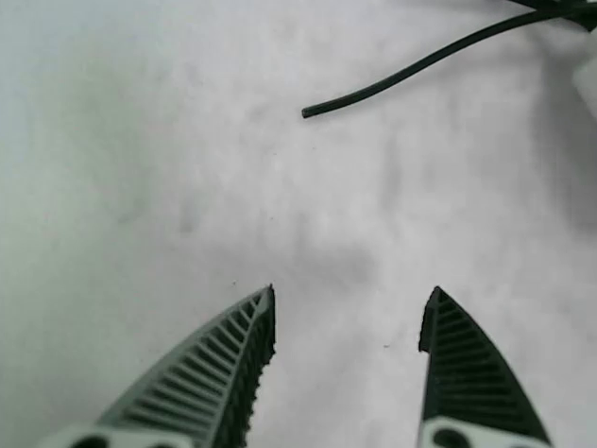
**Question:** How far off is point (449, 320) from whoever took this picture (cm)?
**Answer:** around 11.6 cm

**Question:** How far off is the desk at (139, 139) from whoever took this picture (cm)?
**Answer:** around 17.4 cm

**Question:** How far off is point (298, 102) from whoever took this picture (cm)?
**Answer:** around 16.3 cm

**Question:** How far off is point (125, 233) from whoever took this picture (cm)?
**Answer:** around 17.3 cm

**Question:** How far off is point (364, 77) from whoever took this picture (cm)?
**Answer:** around 15.9 cm

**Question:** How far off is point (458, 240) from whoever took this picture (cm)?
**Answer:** around 14.9 cm

